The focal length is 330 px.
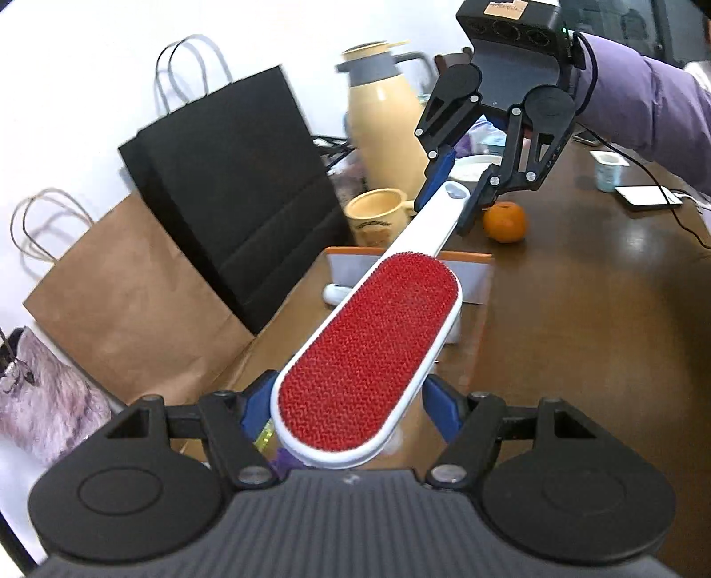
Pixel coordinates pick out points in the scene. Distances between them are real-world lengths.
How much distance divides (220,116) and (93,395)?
1.299 feet

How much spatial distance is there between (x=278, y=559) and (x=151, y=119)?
52.9 cm

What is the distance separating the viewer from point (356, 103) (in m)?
0.447

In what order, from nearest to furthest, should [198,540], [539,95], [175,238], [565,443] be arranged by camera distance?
[198,540] → [565,443] → [539,95] → [175,238]

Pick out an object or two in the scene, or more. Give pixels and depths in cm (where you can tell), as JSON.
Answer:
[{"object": "brown table", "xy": [599, 334], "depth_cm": 26.6}, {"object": "black paper bag", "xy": [240, 187], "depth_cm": 40.8}, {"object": "cream mug", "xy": [378, 213]}, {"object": "brown paper bag", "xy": [129, 298], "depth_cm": 34.0}, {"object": "cream thermos", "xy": [381, 116], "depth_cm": 45.5}, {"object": "phone", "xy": [649, 195]}]

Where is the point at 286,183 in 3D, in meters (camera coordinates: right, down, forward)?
(-0.100, -0.168, 0.467)

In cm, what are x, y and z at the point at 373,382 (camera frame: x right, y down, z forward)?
(0.8, 3.3, 12.3)

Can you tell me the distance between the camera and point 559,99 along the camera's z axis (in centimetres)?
16.5

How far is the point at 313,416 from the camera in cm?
11.4

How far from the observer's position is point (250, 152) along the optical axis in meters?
0.410

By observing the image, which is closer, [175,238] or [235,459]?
[235,459]

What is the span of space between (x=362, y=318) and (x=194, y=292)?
33.6 centimetres

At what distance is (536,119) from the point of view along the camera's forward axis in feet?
0.577

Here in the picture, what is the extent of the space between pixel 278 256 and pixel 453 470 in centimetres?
44.4

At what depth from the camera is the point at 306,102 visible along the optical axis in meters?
0.612

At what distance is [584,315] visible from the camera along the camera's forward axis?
11.31 inches

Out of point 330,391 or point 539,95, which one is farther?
point 539,95

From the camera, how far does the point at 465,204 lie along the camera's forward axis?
21.5 centimetres
